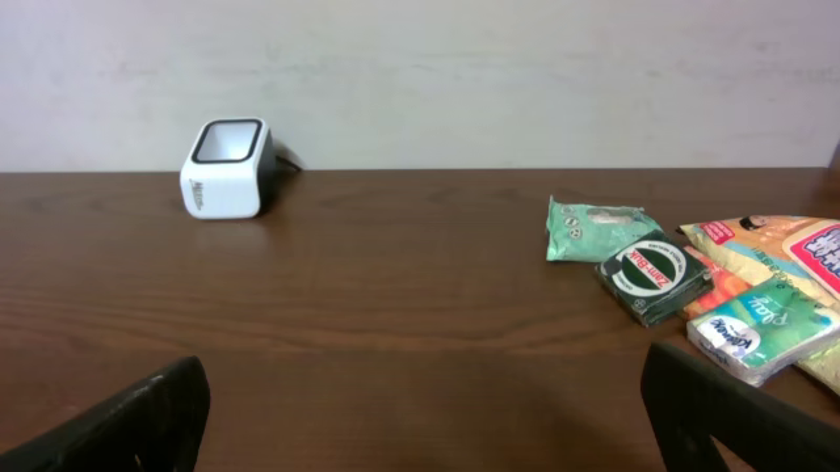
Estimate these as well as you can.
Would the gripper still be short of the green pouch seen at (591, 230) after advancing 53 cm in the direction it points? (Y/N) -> N
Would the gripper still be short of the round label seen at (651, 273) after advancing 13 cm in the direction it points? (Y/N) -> Y
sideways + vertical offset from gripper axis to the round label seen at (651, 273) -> 19.3 cm right and 10.3 cm down
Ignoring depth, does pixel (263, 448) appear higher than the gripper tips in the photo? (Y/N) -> N
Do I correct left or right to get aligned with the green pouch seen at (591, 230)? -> Right
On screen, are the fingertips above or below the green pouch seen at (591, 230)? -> Below
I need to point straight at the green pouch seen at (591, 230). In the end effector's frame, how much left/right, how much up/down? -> 16.7 cm right and 9.6 cm down
